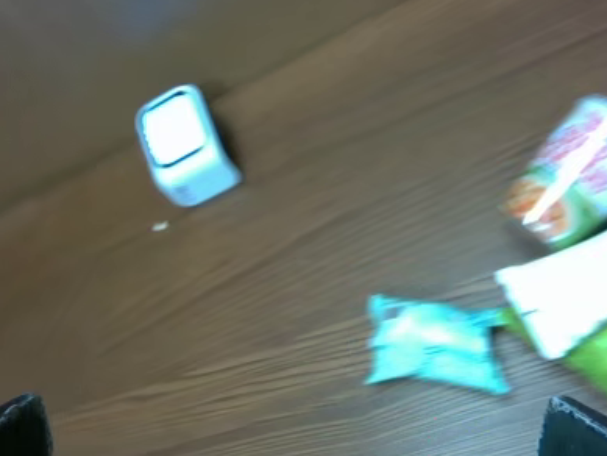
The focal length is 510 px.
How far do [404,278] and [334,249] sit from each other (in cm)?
8.6

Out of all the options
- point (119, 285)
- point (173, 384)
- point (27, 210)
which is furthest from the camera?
point (27, 210)

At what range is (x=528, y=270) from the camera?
1.325ft

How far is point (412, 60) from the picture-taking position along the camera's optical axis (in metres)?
0.606

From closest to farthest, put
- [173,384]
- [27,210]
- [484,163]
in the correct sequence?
[484,163]
[173,384]
[27,210]

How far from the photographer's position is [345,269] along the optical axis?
536 mm

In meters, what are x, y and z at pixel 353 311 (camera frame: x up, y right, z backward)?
(-0.085, 0.051, -0.514)

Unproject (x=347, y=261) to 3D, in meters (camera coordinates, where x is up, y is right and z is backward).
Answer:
(-0.036, 0.046, -0.539)

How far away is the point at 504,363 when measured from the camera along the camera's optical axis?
1.434 ft

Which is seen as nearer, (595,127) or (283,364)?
(595,127)

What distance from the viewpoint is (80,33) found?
0.607 metres

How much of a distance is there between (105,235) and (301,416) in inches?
15.76

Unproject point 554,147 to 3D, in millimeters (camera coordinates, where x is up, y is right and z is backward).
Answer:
(65, 202, -412)

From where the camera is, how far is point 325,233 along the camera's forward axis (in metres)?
0.563

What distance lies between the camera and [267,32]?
0.652 meters

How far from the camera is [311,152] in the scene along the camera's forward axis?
0.617 metres

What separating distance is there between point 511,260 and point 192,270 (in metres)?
0.363

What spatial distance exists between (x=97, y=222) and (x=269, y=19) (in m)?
0.375

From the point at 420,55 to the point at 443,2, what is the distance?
0.259 ft

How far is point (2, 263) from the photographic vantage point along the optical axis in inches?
31.41

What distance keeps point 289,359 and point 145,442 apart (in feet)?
0.637

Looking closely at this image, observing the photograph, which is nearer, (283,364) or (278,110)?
(283,364)

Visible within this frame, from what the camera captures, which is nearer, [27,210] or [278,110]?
[278,110]
